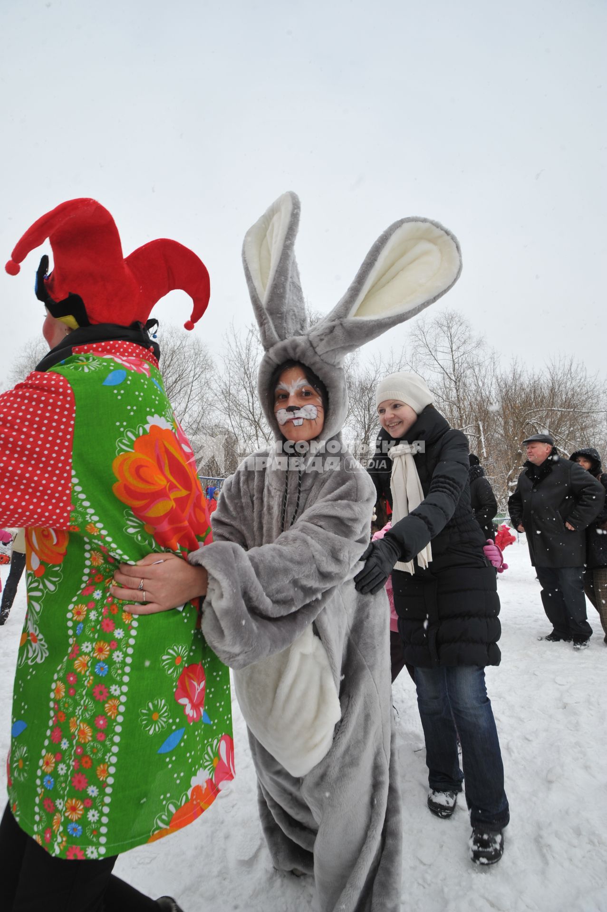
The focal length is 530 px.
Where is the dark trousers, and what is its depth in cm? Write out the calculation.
Location: (476, 734)
Opposite edges: (439, 669), (494, 831)
Apparent span = √((494 - 439)² + (831 - 669)²) = 171 px
Actual span ≈ 57.2 cm
Depth = focal length · actual span / apparent span = 530 · 57.2 / 171 = 177.3 cm
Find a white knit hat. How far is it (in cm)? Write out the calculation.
Location: (404, 390)
Opposite edges: (378, 385), (433, 397)
Apparent span = √((433 - 378)² + (397 - 385)²) = 56 px
Actual span ≈ 21.9 cm
Depth = focal length · actual span / apparent span = 530 · 21.9 / 56 = 207.3 cm
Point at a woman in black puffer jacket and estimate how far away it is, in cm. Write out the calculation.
Location: (440, 602)
Opposite edges: (403, 376), (484, 861)
Apparent span = √((484 - 403)² + (861 - 376)²) = 492 px
Actual span ≈ 174.8 cm
Depth = focal length · actual span / apparent span = 530 · 174.8 / 492 = 188.3 cm
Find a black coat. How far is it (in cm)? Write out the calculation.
Location: (457, 562)
Opposite edges: (423, 410), (457, 664)
Apparent span = √((457 - 423)² + (664 - 410)²) = 256 px
Actual span ≈ 90.5 cm
Depth = focal length · actual span / apparent span = 530 · 90.5 / 256 = 187.4 cm
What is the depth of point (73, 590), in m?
1.009
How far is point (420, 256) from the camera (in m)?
1.454
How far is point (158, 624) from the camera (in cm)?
100.9
